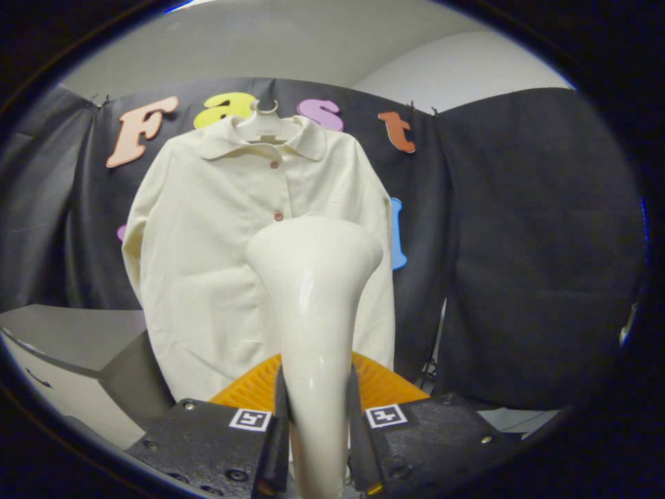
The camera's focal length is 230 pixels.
Give me the range from the camera to the steamer at pixel x=314, y=305. A rough figure will do. roughly 11cm
What's the extra depth of pixel x=315, y=95 beyond pixel x=332, y=208? A rough figure will do. roughly 37cm
Can you tell how far pixel x=140, y=256 is from the camera? A rough figure will do. roughly 25cm
Please give distance of the shirt at pixel x=217, y=256 from the steamer at pixel x=314, y=305. A rough figure will do. roughly 23cm
How distant is pixel x=140, y=256 from pixel x=332, y=208? A rough figure will do. roughly 32cm
